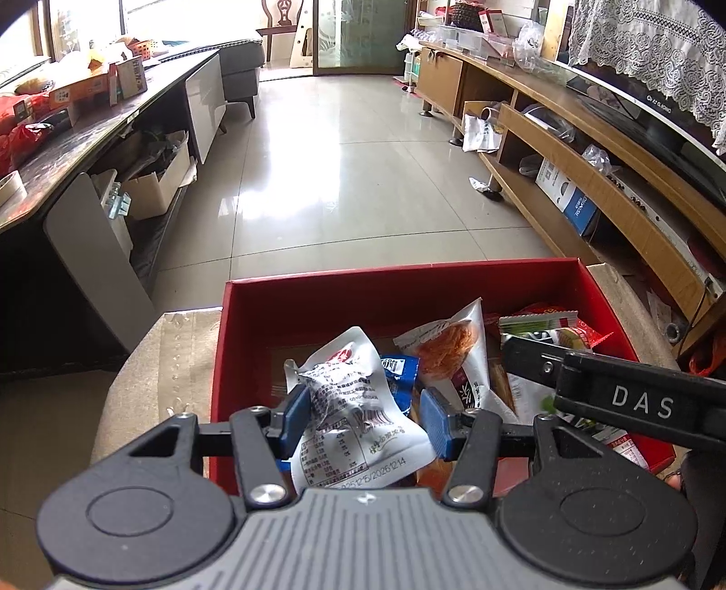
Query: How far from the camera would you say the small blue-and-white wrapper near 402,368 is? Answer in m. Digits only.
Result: 0.191
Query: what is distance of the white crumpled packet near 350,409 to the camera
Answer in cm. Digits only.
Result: 13.9
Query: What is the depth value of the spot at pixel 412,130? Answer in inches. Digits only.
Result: 49.5
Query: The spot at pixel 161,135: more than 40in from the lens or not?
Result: no
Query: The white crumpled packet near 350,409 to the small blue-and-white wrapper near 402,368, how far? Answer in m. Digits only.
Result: 0.060
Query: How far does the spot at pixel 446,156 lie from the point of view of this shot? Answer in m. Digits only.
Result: 1.105
